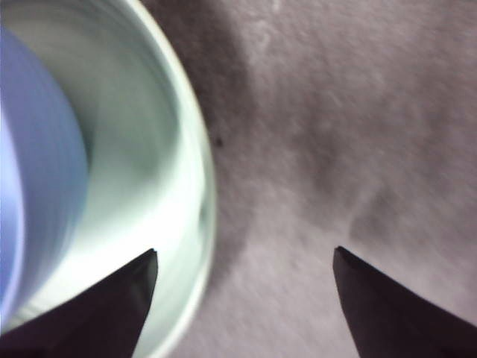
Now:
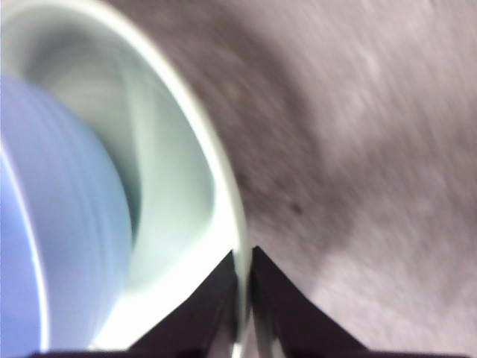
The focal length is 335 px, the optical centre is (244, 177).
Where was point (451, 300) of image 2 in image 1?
[351, 205]
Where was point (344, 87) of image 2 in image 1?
[253, 23]
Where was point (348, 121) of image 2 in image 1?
[259, 55]
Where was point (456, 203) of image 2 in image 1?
[349, 119]
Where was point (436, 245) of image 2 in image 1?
[336, 159]
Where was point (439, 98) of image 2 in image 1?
[331, 28]
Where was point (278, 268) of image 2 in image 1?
on the gripper
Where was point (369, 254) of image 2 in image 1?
[284, 175]
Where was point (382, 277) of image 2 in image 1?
[296, 194]
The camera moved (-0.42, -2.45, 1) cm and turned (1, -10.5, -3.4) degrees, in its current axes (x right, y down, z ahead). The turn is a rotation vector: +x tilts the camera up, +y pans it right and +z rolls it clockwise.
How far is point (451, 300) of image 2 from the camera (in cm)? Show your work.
In image 1: (351, 205)
Lens distortion: small
Corrected for the turn = (351, 205) rotated by (-1, 10.5, 3.4) degrees = (422, 222)
Parallax in y = 222 − 300 = -78 px
Pixels from centre = 222 − 177 = 45 px
Depth = (focal length × move down − pixels from centre × move ahead) ÷ parallax = (335 × (-2.45) − 45 × 1) ÷ (-78) = (-820.75 − 45) ÷ (-78) = -865.75 ÷ (-78) = 11.1 cm
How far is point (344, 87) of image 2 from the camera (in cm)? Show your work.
In image 1: (253, 23)
Lens distortion: small
Corrected for the turn = (253, 23) rotated by (-1, 10.5, 3.4) degrees = (324, 29)
Parallax in y = 29 − 87 = -58 px
Pixels from centre = 29 − 177 = -148 px
Depth = (focal length × move down − pixels from centre × move ahead) ÷ parallax = (335 × (-2.45) − (-148) × 1) ÷ (-58) = (-820.75 − (-148)) ÷ (-58) = -672.75 ÷ (-58) = 11.6 cm
